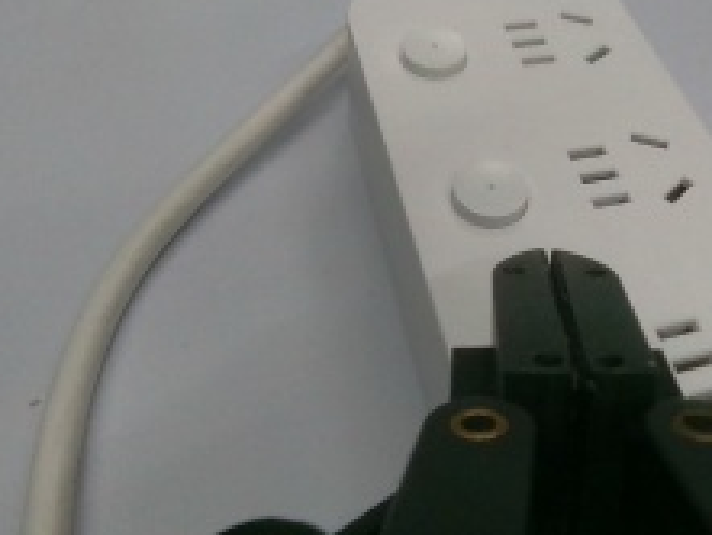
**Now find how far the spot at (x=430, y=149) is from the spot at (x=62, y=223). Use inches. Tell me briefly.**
The distance is about 3.5 in.

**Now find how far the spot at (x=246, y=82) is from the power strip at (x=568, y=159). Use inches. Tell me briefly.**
The distance is about 3.9 in.

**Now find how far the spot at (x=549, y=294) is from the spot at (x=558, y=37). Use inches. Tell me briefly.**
The distance is about 3.6 in.

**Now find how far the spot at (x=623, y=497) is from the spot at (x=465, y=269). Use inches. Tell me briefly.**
The distance is about 2.2 in.

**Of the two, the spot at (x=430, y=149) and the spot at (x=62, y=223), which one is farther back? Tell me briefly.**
The spot at (x=62, y=223) is the more distant one.

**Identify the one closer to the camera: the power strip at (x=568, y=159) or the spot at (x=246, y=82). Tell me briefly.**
It's the power strip at (x=568, y=159).

